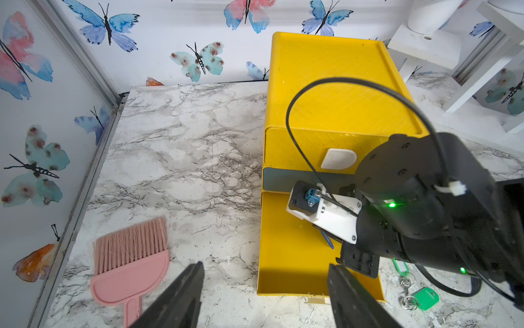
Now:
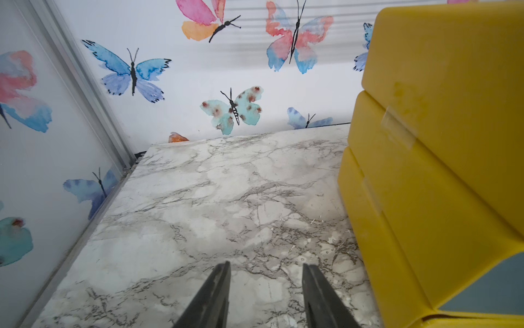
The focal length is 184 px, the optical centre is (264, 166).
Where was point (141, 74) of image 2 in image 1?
[114, 27]
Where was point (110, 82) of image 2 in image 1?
[88, 33]
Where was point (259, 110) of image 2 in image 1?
[221, 62]
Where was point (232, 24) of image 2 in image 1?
out of view
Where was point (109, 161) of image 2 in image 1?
[100, 100]
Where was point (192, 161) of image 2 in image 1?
[167, 106]
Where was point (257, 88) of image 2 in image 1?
[218, 44]
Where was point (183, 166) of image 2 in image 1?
[161, 109]
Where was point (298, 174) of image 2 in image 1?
[244, 122]
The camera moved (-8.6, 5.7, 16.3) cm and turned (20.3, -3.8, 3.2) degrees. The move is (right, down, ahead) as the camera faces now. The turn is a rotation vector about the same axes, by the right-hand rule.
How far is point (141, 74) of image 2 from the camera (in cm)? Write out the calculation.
In image 1: (114, 27)
Lens distortion: small, but non-square pixels can throw off triangulation
Depth: about 37.0 cm
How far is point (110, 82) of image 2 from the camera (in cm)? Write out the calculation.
In image 1: (88, 33)
Lens distortion: small, but non-square pixels can throw off triangulation
Depth: about 36.7 cm
